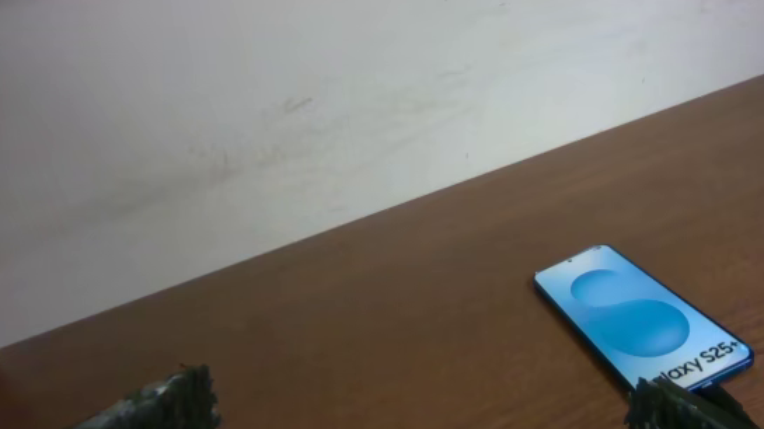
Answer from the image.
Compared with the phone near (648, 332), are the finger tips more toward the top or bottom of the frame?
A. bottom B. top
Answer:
A.
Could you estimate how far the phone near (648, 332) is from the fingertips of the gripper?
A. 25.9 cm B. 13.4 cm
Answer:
A.
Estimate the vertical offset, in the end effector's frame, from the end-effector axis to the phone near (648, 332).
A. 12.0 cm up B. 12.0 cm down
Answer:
B.
